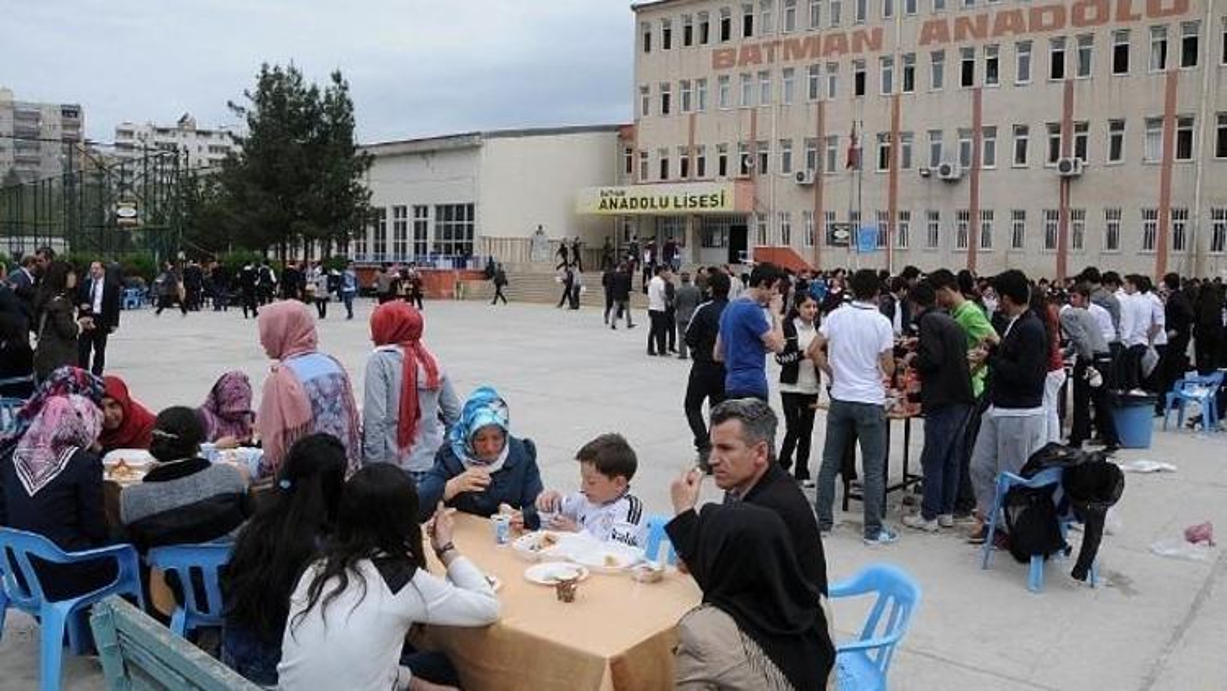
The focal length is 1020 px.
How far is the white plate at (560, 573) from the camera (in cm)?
372.5
